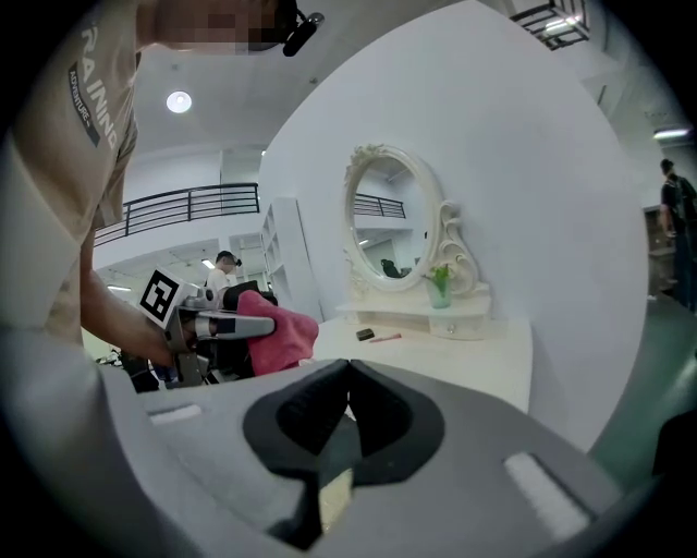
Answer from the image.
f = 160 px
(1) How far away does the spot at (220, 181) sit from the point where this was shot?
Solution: 119.2 inches.
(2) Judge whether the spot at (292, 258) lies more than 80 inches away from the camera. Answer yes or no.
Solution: No.
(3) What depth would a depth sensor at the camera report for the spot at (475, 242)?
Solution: 18.7 inches.
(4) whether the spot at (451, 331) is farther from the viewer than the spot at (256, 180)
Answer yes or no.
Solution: No.
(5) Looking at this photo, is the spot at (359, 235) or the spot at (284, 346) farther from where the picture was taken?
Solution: The spot at (359, 235).
